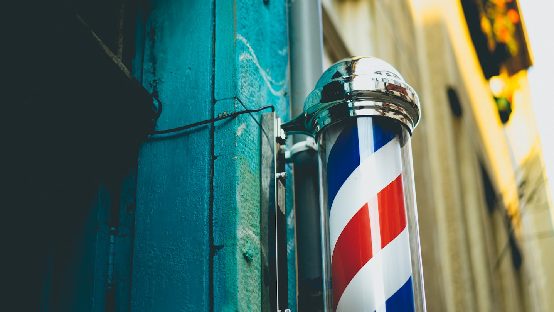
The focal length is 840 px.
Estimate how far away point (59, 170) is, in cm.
154.9
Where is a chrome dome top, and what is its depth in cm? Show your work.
Location: (357, 97)
Opposite edges: (282, 125), (410, 87)
Size in pixels = sqrt((410 - 282)^2 + (125 - 87)^2) = 134 px
Actual size: about 24.3 cm
Depth = focal length * actual size / size in pixels = 840 * 24.3 / 134 = 152.3 cm
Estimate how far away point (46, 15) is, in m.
1.358
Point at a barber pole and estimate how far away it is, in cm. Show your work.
Location: (365, 186)
Opposite edges: (354, 58), (376, 310)
Size in pixels = sqrt((376 - 354)^2 + (310 - 58)^2) = 253 px
Actual size: about 44.5 cm
Depth = focal length * actual size / size in pixels = 840 * 44.5 / 253 = 147.7 cm
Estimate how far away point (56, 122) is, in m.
1.527
